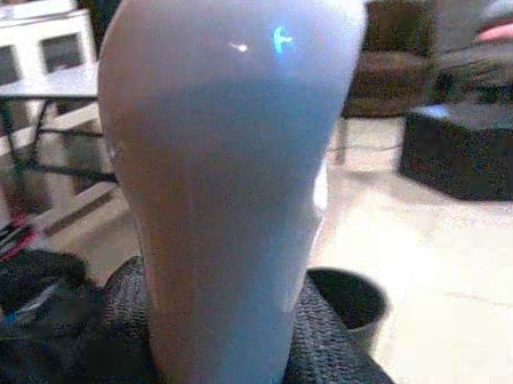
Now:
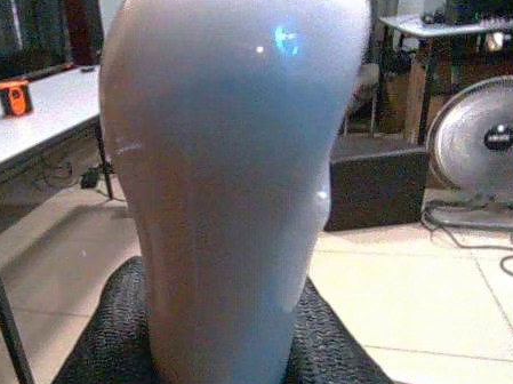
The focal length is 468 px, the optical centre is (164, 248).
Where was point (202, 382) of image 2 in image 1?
on the gripper
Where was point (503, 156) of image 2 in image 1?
out of view
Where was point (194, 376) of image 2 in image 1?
on the gripper
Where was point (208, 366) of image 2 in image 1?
on the gripper
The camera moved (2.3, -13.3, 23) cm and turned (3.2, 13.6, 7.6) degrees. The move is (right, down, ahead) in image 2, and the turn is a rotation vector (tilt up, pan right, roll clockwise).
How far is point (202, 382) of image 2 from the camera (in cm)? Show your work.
Match in image 1: it moves with the camera, so can't triangulate
Estimated depth ≈ 6.2 cm
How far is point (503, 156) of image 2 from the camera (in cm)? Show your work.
Match in image 1: out of view, so can't triangulate
Estimated depth ≈ 155.8 cm
